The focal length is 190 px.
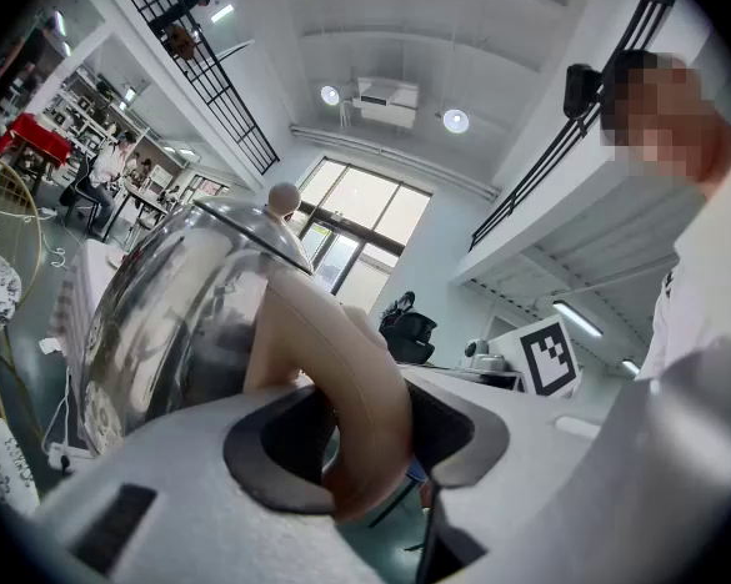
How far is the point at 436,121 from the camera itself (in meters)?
3.217

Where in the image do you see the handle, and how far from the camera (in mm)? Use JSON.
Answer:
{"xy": [340, 379], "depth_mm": 81}

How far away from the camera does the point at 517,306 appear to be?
354.4 cm

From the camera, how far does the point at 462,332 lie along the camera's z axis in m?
3.628

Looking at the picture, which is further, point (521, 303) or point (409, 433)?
point (521, 303)

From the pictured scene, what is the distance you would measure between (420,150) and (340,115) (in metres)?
2.322

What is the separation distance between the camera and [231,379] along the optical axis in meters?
0.096

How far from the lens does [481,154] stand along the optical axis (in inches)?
134.87

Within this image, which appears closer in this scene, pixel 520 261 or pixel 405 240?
pixel 520 261

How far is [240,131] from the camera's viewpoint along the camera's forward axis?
3.183 meters

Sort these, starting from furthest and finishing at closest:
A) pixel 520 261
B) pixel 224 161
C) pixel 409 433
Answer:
1. pixel 224 161
2. pixel 520 261
3. pixel 409 433

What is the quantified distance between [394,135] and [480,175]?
2.469m

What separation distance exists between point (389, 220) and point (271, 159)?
13.018 feet

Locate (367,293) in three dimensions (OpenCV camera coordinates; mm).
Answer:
(55, 43, 4165)

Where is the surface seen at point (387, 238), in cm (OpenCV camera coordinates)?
(52.4, -123.6, 425.4)

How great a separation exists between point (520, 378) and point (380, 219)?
15.132 feet

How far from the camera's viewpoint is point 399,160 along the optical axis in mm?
4028

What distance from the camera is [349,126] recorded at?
416.2cm

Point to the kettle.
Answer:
(178, 315)
